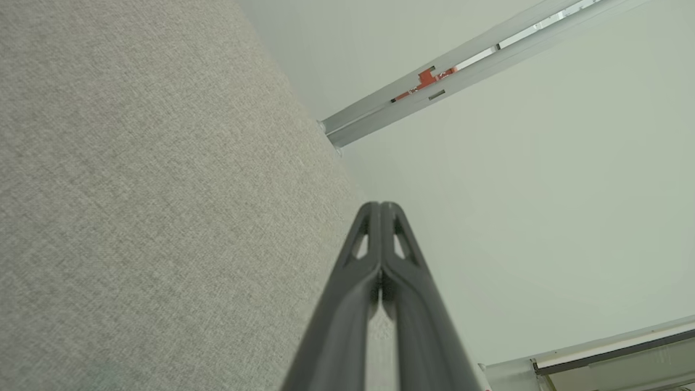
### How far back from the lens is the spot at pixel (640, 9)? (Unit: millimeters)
Approx. 575 mm.

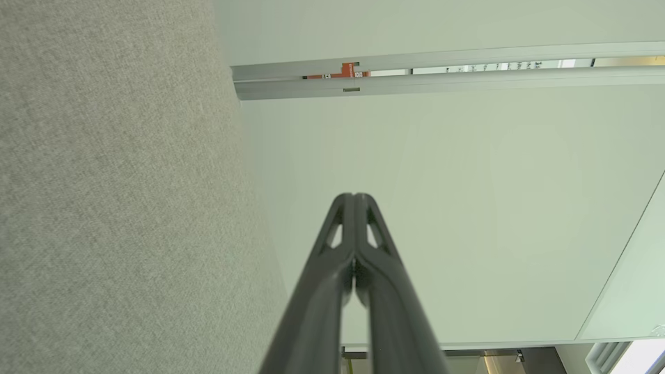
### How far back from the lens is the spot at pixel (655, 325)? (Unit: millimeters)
Approx. 1052 mm.

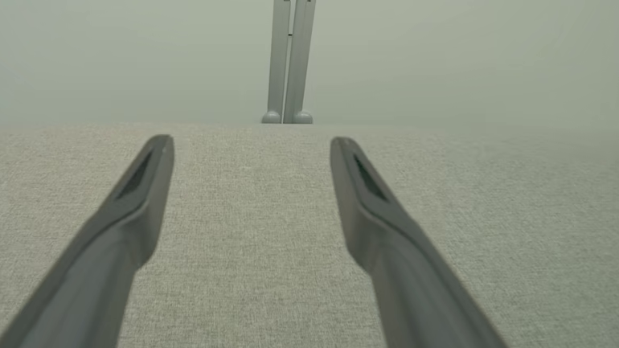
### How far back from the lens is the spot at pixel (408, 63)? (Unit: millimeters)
Approx. 832 mm.

